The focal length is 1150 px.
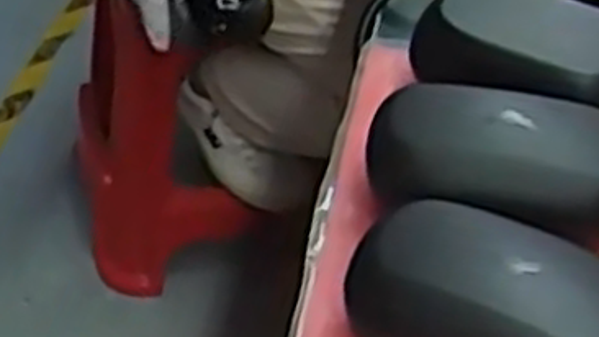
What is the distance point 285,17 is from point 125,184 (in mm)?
395

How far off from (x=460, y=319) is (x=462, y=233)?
0.028 meters

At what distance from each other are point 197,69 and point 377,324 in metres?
0.932

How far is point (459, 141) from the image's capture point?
363 mm

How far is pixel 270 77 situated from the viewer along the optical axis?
1.124 meters

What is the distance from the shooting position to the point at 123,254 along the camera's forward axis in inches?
53.95

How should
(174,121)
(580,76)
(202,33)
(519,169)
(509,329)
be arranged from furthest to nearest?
(174,121)
(202,33)
(580,76)
(519,169)
(509,329)

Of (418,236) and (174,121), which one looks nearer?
(418,236)

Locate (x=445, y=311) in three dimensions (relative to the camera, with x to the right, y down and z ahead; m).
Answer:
(0.039, 0.038, 0.310)

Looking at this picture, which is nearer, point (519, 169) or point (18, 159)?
point (519, 169)

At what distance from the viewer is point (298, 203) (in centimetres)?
127.0

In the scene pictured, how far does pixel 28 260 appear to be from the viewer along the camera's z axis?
1398 millimetres

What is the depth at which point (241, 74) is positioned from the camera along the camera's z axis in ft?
3.811

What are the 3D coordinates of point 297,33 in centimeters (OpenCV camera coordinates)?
(-0.2, -12.3, 104.2)

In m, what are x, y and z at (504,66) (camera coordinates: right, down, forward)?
(0.072, -0.036, 0.404)

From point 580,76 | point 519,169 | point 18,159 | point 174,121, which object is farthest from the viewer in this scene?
point 18,159

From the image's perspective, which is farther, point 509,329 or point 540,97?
point 540,97

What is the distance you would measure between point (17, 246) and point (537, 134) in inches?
44.72

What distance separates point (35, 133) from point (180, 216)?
0.330 meters

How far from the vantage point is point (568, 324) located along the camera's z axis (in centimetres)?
30.2

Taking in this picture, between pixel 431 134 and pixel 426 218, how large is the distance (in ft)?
0.135

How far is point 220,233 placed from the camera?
132.8 centimetres

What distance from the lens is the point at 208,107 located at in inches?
50.05
